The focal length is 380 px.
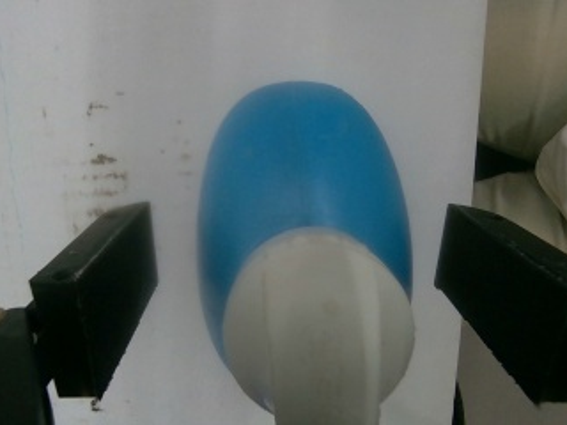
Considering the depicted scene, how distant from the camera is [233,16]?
9.02 inches

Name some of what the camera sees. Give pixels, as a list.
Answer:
- white cap (321, 323)
- blue bottle (305, 188)

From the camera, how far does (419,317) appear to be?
26.5 centimetres

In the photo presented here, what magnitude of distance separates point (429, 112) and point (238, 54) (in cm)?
12.3

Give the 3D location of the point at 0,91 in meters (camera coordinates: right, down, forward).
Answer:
(-0.181, -0.078, 0.231)

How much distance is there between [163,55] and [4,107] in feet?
0.359

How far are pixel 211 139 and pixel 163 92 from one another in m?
0.041

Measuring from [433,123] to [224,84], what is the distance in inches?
5.18

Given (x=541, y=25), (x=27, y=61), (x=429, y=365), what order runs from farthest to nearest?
(x=541, y=25), (x=429, y=365), (x=27, y=61)

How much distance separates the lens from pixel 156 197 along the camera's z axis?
0.245 meters

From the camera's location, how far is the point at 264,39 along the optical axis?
232 millimetres

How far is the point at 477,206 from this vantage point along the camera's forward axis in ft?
1.320

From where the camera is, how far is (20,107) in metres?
0.233

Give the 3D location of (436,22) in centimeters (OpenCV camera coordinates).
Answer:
(9.1, -11.4, 23.4)

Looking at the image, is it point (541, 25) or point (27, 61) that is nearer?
point (27, 61)

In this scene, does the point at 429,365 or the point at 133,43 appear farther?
the point at 429,365

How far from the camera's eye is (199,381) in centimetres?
26.7

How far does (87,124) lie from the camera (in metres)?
0.237
